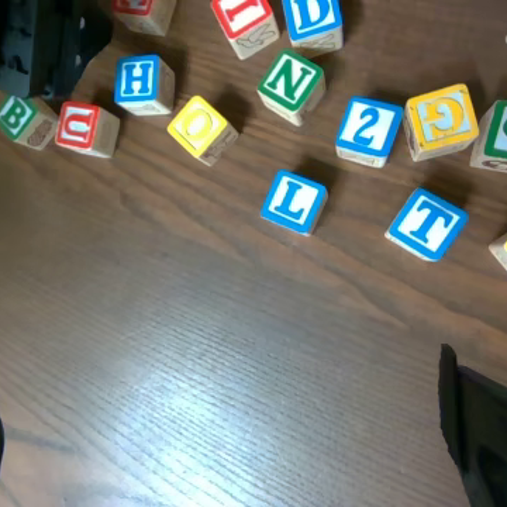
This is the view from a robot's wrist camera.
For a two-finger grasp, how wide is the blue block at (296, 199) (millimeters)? 31 millimeters
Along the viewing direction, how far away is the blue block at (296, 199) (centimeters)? 26.6 centimeters
